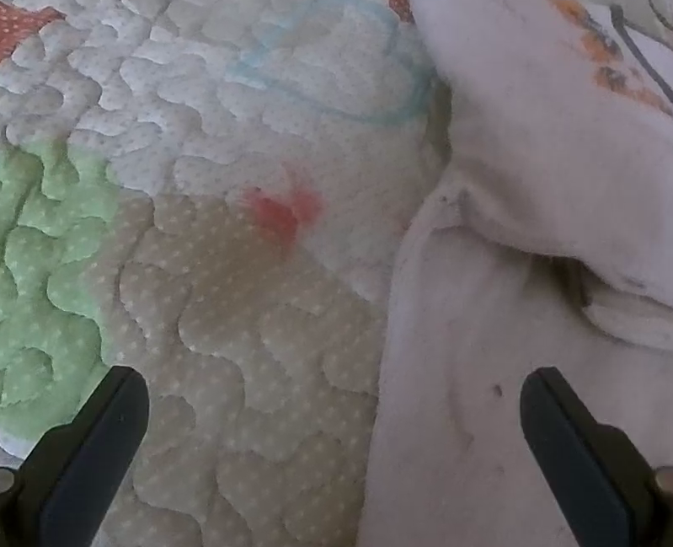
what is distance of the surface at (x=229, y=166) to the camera 0.184 m.
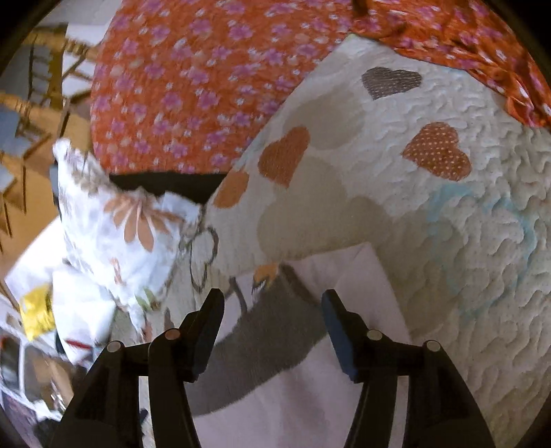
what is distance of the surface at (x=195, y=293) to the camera 0.323 m.
